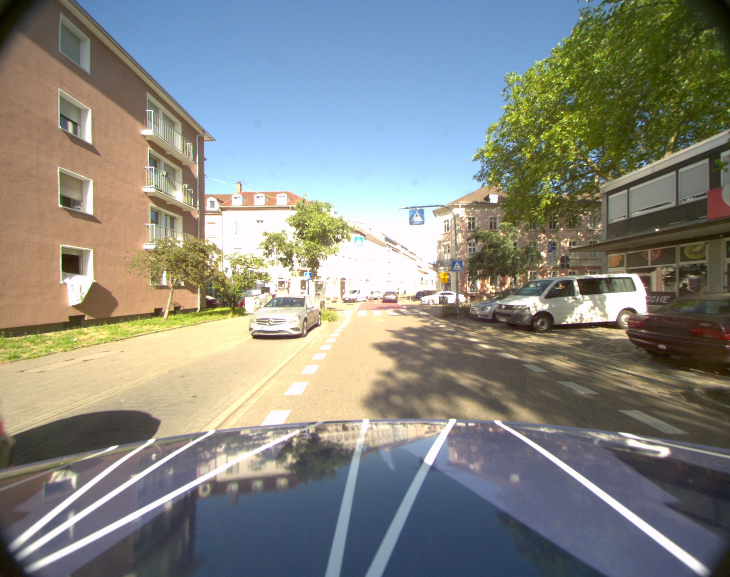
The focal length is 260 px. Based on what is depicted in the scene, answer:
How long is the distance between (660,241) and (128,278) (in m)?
24.3

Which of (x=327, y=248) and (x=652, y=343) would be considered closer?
(x=652, y=343)

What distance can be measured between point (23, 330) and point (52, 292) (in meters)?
1.42

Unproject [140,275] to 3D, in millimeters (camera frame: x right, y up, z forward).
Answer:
(-10938, 789, 12401)

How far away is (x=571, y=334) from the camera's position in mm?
8618

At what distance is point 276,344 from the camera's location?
8.12 m

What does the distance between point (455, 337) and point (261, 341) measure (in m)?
6.53

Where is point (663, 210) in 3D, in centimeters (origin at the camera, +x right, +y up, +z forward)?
(1371, 373, 1184)

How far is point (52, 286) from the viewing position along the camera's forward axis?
8930 mm

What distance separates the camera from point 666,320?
16.3ft

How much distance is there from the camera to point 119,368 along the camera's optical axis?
5.60 meters

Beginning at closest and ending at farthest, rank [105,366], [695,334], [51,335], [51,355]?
[695,334], [105,366], [51,355], [51,335]

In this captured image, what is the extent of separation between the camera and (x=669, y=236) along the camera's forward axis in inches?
411

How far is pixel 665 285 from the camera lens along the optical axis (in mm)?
14044

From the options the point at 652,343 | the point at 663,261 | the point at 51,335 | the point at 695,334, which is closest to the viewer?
the point at 695,334

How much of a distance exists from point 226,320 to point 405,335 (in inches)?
404

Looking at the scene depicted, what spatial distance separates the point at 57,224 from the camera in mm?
9112

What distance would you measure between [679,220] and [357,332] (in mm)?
14881

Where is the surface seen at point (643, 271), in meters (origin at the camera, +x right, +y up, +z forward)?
(15.78, 1.11, 14.58)

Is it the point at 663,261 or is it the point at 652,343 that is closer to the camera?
the point at 652,343

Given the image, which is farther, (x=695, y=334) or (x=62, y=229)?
(x=62, y=229)

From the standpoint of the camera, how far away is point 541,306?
8778 mm

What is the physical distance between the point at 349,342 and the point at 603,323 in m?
10.1
